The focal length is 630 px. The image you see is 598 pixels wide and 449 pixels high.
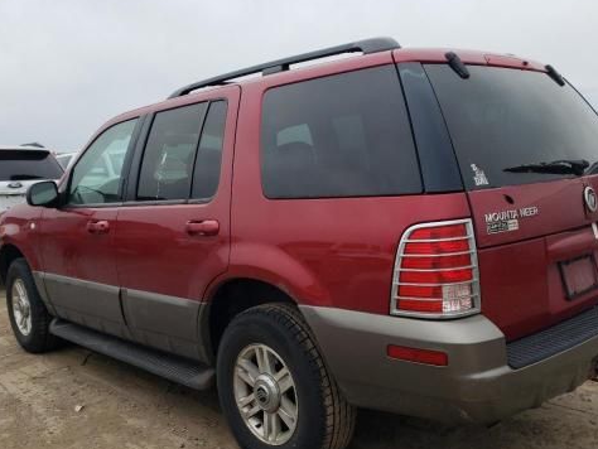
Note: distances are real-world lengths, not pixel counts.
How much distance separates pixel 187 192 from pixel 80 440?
1.50 meters

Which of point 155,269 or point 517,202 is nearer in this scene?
point 517,202

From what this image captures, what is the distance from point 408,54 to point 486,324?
3.65 feet

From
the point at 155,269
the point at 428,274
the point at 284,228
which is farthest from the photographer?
the point at 155,269

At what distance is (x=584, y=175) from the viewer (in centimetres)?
279

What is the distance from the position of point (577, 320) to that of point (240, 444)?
168cm

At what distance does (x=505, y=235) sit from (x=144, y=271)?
6.65 feet

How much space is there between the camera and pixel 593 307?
2792mm

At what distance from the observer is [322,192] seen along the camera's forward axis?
2623 mm

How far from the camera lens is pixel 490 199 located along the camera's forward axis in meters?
2.34

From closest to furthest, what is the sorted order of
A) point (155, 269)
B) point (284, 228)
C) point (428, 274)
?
point (428, 274) < point (284, 228) < point (155, 269)

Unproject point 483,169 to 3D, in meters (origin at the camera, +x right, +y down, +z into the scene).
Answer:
(0.71, -0.21, 2.41)

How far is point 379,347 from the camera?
2372mm

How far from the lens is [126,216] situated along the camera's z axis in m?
3.67

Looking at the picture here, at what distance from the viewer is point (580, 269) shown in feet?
8.86

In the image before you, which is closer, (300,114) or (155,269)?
(300,114)

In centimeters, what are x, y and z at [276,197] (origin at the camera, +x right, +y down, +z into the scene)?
(-10, -12, 281)

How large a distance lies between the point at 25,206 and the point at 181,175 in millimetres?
2147

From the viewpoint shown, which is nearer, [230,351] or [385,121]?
[385,121]

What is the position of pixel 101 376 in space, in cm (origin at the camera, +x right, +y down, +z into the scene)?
(-141, 108, 453)

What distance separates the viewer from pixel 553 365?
236cm

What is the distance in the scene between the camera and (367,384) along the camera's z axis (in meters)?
2.46

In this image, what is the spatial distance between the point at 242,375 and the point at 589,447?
1742 mm
